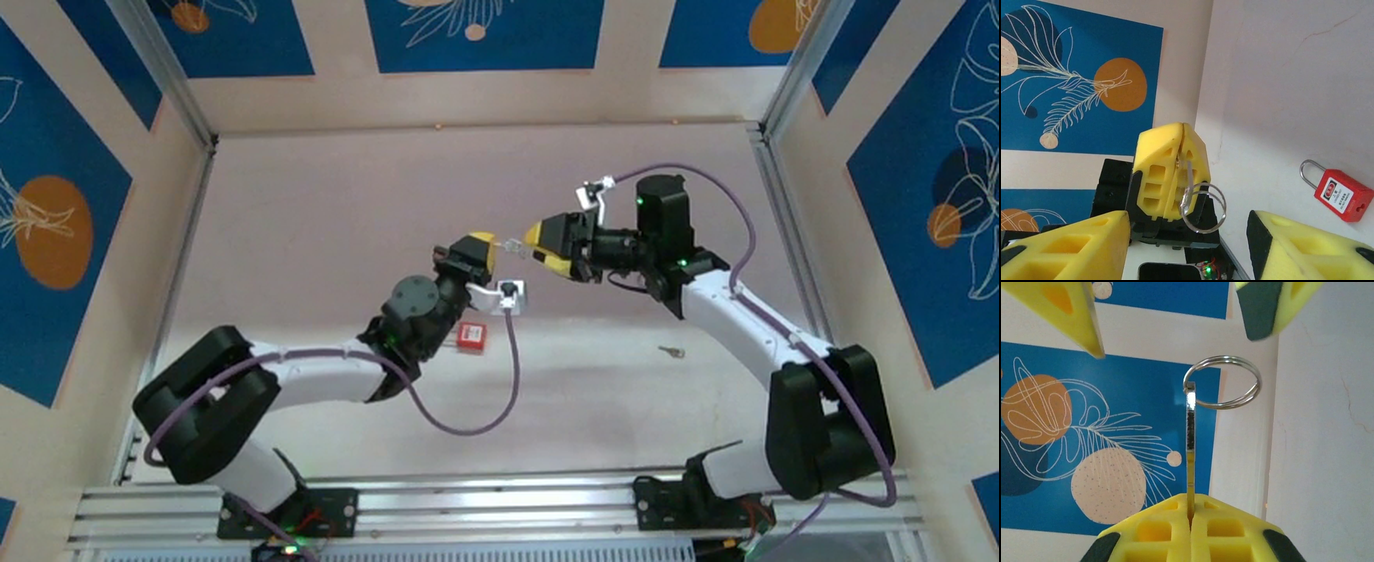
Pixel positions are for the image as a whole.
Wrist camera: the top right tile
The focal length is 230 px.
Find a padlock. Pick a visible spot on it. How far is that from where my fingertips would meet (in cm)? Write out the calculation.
Where the fingertips would meet: pixel (1189, 221), depth ≈ 9.4 cm
Padlock: pixel (1342, 194), depth ≈ 23.8 cm
Ahead = object depth - fingertip depth = 23.8 - 9.4 = 14.4 cm
Right of the fingertips ≈ 16.2 cm
Down from the fingertips ≈ 2.3 cm
Total distance = √(ahead² + right² + down²) = √(14.4² + 16.2² + 2.3²) = 21.8 cm
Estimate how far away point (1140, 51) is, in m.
0.69
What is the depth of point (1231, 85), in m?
0.53
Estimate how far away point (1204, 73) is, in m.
0.69
